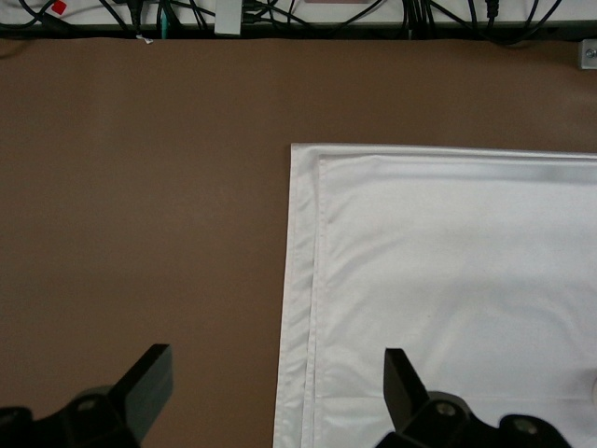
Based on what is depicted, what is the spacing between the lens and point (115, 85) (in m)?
0.543

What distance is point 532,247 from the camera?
0.513 m

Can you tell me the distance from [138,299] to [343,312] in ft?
1.013

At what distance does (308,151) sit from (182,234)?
0.224 meters

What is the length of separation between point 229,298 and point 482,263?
1.217 feet

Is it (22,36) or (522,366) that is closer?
(522,366)

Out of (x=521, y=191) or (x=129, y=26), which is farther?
(x=129, y=26)

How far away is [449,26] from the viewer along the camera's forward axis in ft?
1.728

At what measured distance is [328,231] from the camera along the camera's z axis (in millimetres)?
526

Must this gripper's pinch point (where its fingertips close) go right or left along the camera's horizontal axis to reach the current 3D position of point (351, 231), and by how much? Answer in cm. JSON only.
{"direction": "right", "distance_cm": 8.2}

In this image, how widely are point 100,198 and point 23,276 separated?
6.74 inches

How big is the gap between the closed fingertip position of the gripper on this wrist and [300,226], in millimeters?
370

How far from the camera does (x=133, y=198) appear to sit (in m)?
0.543

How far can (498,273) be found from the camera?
1.692ft

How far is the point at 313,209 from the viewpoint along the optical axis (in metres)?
0.527

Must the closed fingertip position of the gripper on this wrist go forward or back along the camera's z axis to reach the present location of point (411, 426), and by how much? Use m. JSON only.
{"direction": "back", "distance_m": 0.069}

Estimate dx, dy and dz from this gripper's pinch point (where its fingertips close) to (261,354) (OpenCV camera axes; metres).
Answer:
(-0.049, 0.125, 0.371)

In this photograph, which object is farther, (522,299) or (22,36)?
(22,36)

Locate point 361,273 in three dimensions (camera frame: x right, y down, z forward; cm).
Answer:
(8.7, 6.6, 52.5)

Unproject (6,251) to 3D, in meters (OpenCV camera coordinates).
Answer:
(-0.454, 0.036, 0.552)

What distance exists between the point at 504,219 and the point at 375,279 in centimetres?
20.3

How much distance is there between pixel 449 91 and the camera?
52.0 centimetres

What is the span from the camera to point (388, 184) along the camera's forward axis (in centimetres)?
52.0

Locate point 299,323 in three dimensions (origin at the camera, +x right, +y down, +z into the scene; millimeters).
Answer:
(-2, 140, 531)

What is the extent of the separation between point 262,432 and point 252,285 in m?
0.222
